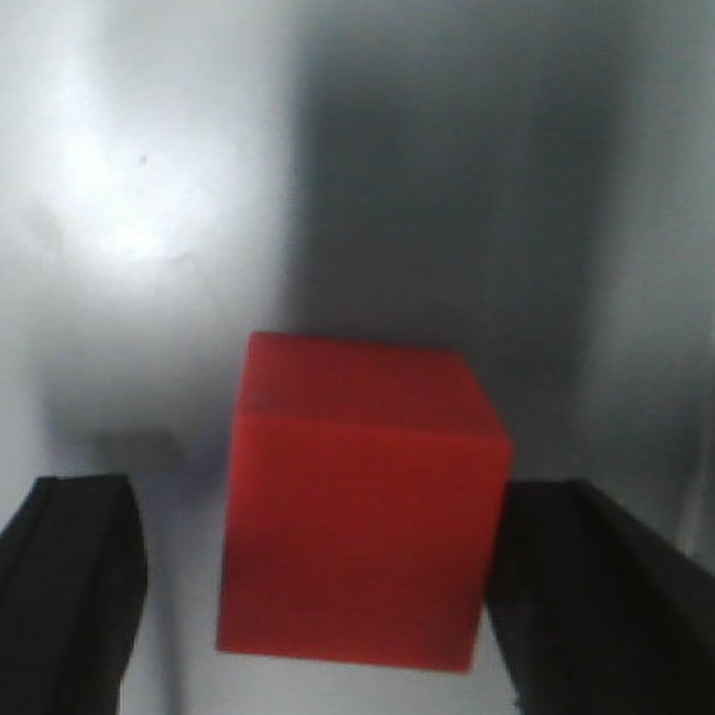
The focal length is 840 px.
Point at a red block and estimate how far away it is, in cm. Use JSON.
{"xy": [373, 448], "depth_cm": 10.5}
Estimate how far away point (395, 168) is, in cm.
13.0
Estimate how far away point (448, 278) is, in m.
0.135
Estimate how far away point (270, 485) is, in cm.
10.7
